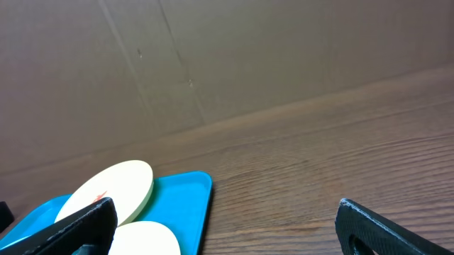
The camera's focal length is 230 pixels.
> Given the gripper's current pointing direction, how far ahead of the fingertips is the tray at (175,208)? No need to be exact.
approximately 216 mm
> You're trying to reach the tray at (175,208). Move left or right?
left
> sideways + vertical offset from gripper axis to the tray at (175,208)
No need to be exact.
83 mm left, 210 mm down
